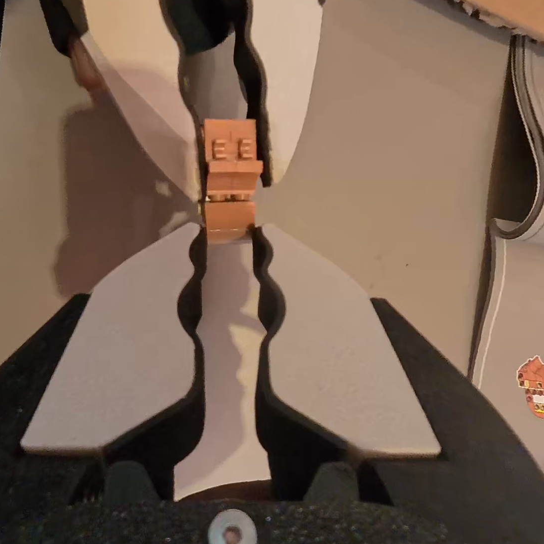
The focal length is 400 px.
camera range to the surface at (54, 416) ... 6.5 cm.
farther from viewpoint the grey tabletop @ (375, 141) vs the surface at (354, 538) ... The grey tabletop @ (375, 141).
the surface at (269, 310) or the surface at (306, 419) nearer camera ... The surface at (306, 419).
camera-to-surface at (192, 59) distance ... 22.4 cm.
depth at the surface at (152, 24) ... 10.8 cm.
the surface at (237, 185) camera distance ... 12.2 cm.
